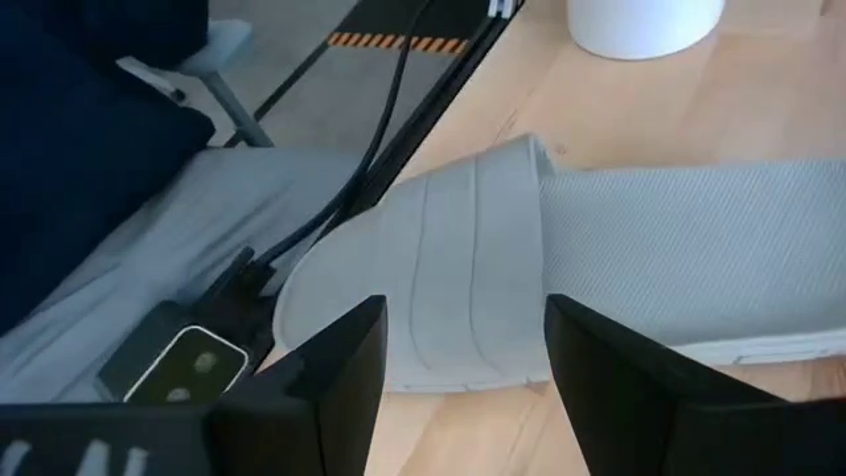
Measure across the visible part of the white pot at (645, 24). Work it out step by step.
Actual size: about 8.6 cm
Edges: (569, 30), (713, 30)
Apparent size = 713 - 569 = 144 px
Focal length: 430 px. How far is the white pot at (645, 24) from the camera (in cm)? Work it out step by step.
Distance = focal length * actual size / apparent size = 430 * 8.6 / 144 = 25.7 cm
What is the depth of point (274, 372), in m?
0.065
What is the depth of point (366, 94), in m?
1.713
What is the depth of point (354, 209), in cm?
26.6
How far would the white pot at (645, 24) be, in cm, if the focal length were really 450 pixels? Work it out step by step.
Distance = focal length * actual size / apparent size = 450 * 8.6 / 144 = 26.9 cm
